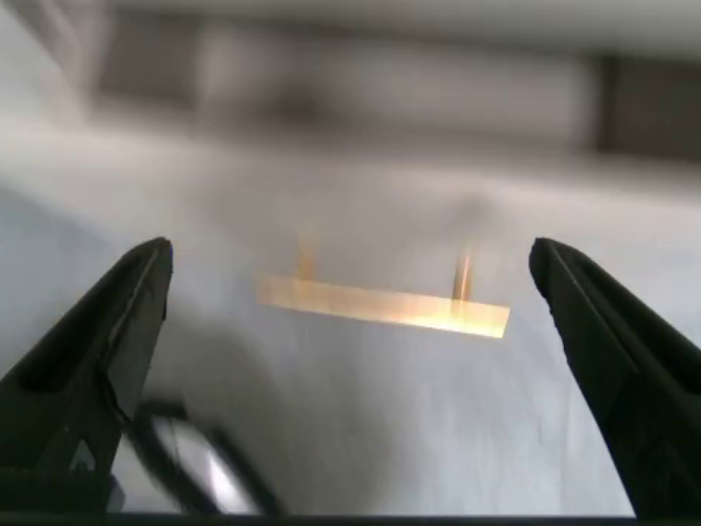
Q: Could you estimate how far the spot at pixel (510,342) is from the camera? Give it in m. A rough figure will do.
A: It's roughly 0.66 meters from the lens.
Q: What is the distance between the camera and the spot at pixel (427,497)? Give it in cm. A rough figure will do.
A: Estimated at 62 centimeters.
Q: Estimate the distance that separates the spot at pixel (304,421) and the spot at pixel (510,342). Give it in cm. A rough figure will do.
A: Approximately 30 centimeters.
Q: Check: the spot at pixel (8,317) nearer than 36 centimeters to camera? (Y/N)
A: N
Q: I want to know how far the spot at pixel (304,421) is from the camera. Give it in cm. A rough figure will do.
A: The depth is 66 centimeters.
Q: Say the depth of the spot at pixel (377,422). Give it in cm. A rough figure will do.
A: Approximately 65 centimeters.
